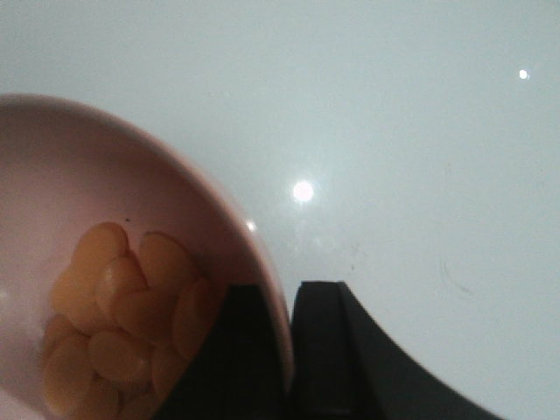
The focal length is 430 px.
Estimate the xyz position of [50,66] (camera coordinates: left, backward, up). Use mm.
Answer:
(209, -401, 122)

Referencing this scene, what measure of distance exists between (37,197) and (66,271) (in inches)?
1.18

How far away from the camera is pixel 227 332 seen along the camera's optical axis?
9.8 cm

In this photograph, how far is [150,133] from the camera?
0.378m

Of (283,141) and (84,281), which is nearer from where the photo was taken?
(84,281)

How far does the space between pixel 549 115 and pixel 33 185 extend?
0.456 meters

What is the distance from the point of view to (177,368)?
0.153 meters

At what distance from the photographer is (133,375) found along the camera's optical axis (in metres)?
0.153

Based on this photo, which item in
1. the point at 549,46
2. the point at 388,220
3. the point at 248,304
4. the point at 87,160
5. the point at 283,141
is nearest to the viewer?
the point at 248,304

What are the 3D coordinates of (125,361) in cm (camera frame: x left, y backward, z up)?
(5.4, -15.4, -5.7)

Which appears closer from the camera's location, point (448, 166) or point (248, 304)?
point (248, 304)

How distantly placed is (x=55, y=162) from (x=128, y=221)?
1.25 inches

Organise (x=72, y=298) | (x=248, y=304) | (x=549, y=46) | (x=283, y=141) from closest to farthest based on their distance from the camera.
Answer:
(x=248, y=304), (x=72, y=298), (x=283, y=141), (x=549, y=46)

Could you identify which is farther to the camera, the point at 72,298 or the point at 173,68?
the point at 173,68

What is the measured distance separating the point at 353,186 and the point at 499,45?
244mm

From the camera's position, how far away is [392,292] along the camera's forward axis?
0.336 m

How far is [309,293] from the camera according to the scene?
111 millimetres

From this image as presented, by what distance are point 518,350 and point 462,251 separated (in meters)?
0.082

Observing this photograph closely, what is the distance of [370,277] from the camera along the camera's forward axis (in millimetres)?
339

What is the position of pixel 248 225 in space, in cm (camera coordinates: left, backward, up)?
(2.3, -34.0, -2.0)

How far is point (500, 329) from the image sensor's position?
1.087 ft

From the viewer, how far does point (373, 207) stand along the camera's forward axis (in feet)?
1.202

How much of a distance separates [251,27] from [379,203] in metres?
0.224
